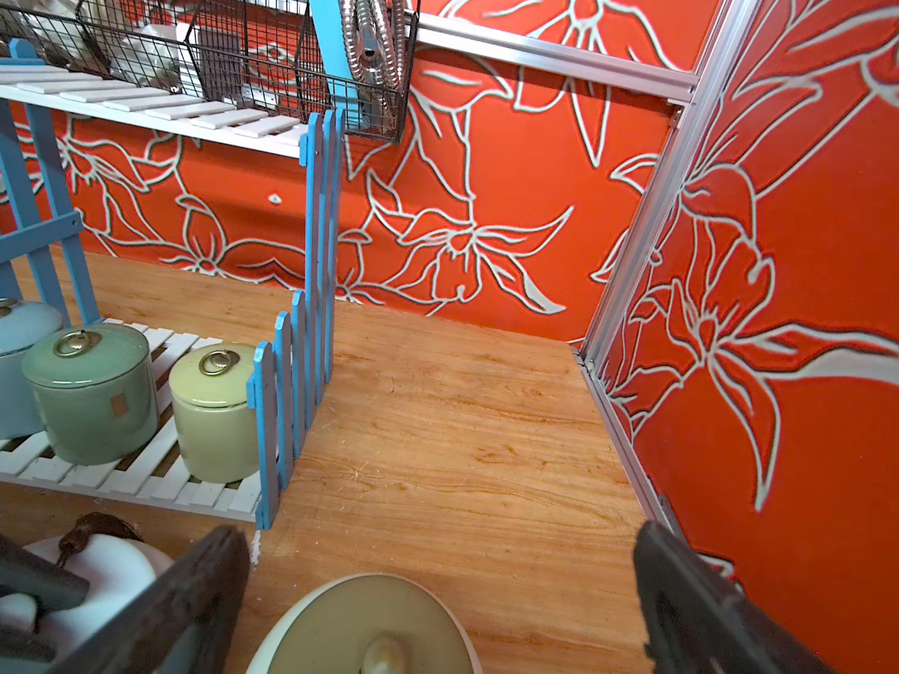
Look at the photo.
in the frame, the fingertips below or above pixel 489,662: above
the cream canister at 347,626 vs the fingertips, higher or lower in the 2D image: lower
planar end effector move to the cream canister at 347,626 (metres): left by 0.04, down by 0.13
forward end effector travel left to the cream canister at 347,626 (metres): 0.05
